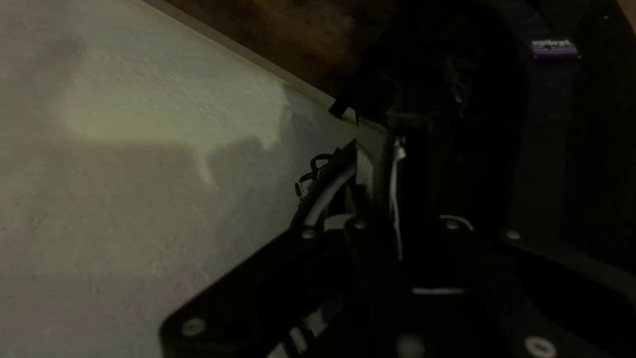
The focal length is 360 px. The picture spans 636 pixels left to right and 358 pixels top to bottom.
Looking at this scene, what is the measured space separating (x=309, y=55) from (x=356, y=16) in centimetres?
7.9

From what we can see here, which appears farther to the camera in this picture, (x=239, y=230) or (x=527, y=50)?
(x=239, y=230)

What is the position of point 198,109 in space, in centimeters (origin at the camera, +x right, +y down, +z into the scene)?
(-13.3, -7.8, 39.9)

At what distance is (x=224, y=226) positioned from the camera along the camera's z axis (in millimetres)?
307

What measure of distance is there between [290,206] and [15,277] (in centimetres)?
21.4

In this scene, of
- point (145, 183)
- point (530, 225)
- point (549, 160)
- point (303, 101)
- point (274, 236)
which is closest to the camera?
point (530, 225)

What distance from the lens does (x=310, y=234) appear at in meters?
0.118

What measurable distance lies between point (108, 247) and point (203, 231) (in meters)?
0.068

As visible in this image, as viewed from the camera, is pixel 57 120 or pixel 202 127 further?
pixel 202 127

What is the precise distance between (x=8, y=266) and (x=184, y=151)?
16.1 centimetres

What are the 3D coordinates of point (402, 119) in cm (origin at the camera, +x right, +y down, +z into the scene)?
(2.8, -2.1, 12.8)

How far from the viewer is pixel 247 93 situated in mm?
462

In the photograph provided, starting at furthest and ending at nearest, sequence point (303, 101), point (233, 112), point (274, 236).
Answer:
point (303, 101) > point (233, 112) > point (274, 236)

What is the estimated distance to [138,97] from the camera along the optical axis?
0.366m

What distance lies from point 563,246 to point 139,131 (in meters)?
0.336

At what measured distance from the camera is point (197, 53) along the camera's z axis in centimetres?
47.1

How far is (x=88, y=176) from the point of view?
0.916 ft

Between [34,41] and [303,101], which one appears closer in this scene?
[34,41]

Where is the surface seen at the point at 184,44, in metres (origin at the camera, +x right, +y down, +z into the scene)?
(-0.177, -0.176, 0.472)

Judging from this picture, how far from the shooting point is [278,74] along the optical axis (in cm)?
51.7

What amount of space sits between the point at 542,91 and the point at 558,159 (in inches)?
1.99

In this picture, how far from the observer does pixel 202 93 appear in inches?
16.52

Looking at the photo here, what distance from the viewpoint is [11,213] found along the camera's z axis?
236 millimetres
